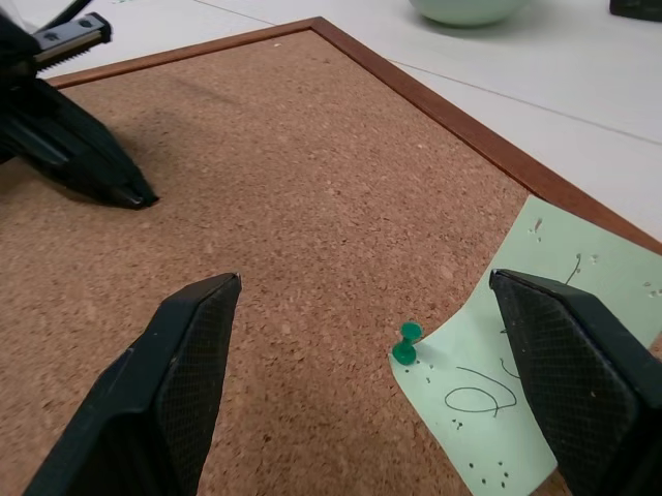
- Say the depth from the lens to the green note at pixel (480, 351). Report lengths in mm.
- From the lens, the green note at pixel (480, 351) is about 132 mm away.
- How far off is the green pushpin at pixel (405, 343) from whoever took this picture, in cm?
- The camera is separated from the green pushpin at pixel (405, 343) by 12.9 cm.
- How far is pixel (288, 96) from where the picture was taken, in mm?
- Seen from the camera, pixel (288, 96) lies at a depth of 257 mm.
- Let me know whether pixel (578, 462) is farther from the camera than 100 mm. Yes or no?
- No
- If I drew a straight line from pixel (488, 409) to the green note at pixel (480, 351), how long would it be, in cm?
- Pixel (488, 409) and the green note at pixel (480, 351) are 1.9 cm apart.
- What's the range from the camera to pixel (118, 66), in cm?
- Pixel (118, 66) sits 29.6 cm from the camera.
